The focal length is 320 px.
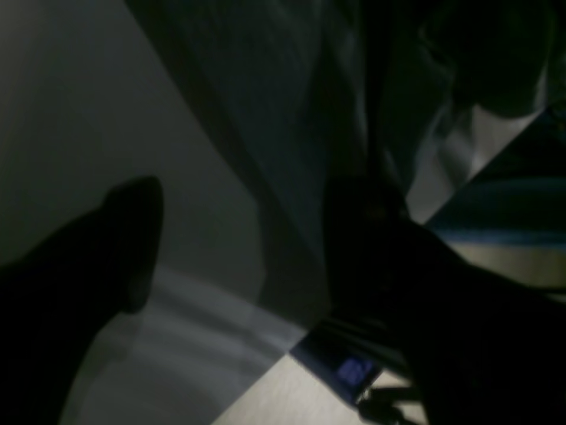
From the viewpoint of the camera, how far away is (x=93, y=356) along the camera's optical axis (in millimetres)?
107

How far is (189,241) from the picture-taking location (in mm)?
125

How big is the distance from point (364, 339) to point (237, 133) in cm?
19.5

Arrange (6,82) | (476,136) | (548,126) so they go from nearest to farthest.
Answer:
(6,82) < (476,136) < (548,126)

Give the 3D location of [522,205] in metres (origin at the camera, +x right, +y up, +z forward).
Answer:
(0.638, 0.019, 0.919)

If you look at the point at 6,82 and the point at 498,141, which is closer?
the point at 6,82

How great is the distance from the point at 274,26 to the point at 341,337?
0.767 feet

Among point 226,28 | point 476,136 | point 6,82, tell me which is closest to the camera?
point 6,82

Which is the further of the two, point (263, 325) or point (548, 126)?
point (548, 126)

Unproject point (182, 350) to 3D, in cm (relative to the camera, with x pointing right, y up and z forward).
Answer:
(-4.1, -5.6, 12.5)

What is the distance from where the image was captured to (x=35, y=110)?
95 mm

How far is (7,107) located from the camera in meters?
0.091

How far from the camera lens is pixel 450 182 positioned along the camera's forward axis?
0.221 m

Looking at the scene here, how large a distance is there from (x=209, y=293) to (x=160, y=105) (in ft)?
0.250

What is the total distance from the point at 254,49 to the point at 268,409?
3.649 ft

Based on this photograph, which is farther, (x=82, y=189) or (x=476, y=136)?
(x=476, y=136)

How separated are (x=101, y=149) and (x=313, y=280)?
11.0 cm

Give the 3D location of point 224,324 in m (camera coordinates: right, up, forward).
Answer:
(-0.025, -0.048, 0.135)

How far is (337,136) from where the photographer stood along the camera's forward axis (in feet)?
0.527

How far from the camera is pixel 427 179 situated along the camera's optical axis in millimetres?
205

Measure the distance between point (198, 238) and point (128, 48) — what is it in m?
0.074

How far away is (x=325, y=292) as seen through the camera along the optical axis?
0.164 metres

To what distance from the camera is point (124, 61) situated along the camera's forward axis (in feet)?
0.358
